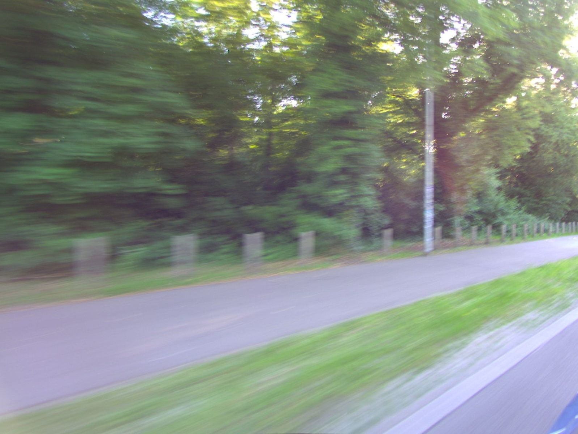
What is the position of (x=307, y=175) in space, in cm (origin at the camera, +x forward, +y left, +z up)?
(1589, -83, 177)

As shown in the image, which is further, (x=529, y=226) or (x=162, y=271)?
(x=529, y=226)

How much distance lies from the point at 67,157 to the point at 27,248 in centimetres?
188

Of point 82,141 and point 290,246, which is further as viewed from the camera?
point 290,246

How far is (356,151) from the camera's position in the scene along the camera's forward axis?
31.8 ft

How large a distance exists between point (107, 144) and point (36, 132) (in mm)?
1524

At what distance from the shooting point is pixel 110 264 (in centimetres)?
914

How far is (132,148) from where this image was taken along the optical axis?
757 centimetres

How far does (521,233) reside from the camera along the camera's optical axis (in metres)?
21.2

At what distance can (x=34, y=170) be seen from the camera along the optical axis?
696 centimetres

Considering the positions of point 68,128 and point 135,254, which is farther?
point 135,254

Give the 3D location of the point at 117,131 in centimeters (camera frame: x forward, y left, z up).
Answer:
(764, 358, 172)

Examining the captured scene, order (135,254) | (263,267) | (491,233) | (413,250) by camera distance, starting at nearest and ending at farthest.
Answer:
(135,254)
(263,267)
(413,250)
(491,233)

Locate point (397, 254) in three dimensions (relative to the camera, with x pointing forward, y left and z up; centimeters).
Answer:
(1171, -359, -117)

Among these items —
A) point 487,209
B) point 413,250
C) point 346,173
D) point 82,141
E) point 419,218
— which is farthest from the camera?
point 487,209

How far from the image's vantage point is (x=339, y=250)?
10656 millimetres

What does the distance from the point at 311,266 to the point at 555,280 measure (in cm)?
558

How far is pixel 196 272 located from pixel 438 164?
13.6 meters

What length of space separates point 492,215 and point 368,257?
1552 cm

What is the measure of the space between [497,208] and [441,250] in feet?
38.0

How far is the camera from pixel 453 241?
16.0 m

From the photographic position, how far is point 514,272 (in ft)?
27.1

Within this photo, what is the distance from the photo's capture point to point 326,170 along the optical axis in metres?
10.6
